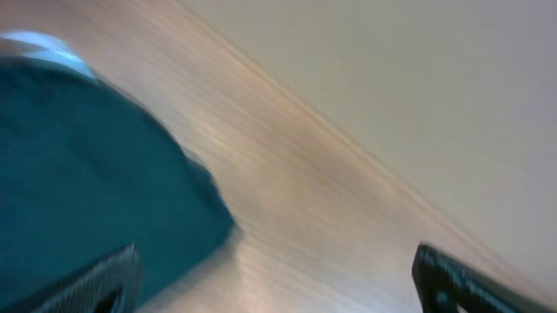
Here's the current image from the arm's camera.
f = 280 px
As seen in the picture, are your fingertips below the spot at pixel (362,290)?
No.
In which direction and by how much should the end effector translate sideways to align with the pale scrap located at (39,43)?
To be in line with the pale scrap located at (39,43), the fingertips should slide 29.3cm left.
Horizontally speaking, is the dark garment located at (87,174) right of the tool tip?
no
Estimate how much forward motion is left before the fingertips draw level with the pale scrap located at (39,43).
The gripper's remaining advance to be level with the pale scrap located at (39,43) is 29.7cm.
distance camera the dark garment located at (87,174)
Looking through the camera, the dark garment located at (87,174) is about 31.2cm away.
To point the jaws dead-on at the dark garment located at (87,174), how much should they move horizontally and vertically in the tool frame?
The alignment correction needed for the dark garment located at (87,174) in the gripper's own frame is 21.3cm left and 8.2cm down.
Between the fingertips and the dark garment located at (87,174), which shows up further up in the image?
The dark garment located at (87,174) is further up in the image.
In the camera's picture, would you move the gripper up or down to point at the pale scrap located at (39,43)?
To point straight at the pale scrap located at (39,43), the robot's hand shifts in its camera picture up.
